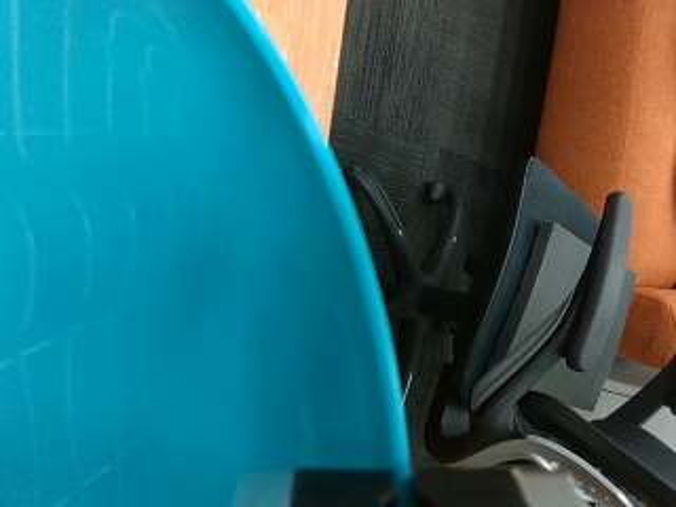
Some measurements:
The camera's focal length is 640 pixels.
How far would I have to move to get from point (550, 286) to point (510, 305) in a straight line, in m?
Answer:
About 0.096m.
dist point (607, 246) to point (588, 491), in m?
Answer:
About 0.368m.
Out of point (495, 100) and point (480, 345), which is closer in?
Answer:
Point (480, 345).
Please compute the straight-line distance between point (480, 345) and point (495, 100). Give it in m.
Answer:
About 0.934m.
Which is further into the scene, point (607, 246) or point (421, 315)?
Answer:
Point (421, 315).
